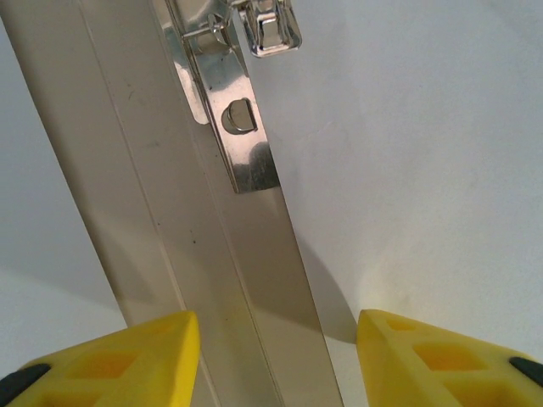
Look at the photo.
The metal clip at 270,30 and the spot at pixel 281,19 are 4 mm apart.
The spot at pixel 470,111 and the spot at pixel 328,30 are 46 mm apart.
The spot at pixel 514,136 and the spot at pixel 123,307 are 125 mm apart.
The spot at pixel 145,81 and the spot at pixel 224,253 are 54 mm apart.
